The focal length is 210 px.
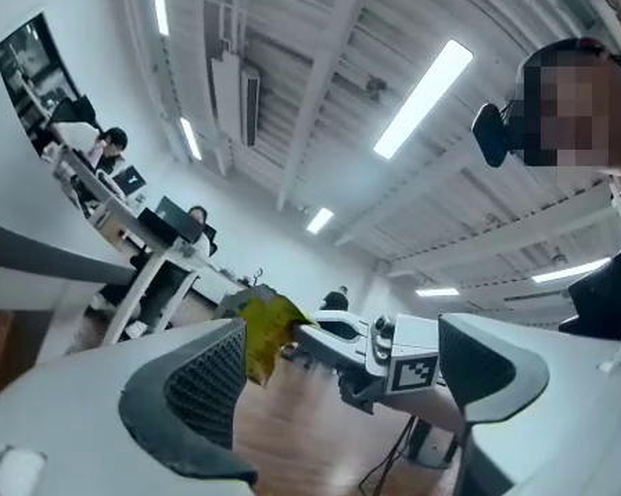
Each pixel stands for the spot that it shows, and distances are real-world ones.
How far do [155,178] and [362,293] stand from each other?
18.301ft

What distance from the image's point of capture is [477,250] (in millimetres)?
2680

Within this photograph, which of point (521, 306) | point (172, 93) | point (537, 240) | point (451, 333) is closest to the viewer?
point (451, 333)

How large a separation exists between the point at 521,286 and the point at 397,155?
3905mm

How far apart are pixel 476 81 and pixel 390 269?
4392mm

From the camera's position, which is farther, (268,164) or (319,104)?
(268,164)

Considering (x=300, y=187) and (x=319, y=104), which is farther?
(x=300, y=187)

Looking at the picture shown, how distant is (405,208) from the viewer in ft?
10.28

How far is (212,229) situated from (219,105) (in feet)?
6.35

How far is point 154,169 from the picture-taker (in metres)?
4.31

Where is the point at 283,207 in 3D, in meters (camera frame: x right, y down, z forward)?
(-0.645, -0.944, 4.882)

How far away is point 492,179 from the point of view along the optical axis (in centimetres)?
184.0

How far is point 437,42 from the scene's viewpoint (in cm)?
101.6

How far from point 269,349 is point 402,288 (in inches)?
210.82

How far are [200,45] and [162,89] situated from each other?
1.74 m

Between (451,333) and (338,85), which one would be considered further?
(338,85)

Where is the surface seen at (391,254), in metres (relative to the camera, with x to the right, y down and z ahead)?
(1.922, 0.187, 4.808)

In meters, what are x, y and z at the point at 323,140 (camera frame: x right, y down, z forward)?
(0.159, -1.531, 2.748)

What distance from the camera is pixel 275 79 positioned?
2.16m

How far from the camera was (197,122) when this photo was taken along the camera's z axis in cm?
365.2

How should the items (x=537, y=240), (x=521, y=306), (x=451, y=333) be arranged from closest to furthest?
(x=451, y=333)
(x=537, y=240)
(x=521, y=306)

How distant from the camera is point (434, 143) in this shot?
190.6 cm

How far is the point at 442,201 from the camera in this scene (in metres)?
2.59
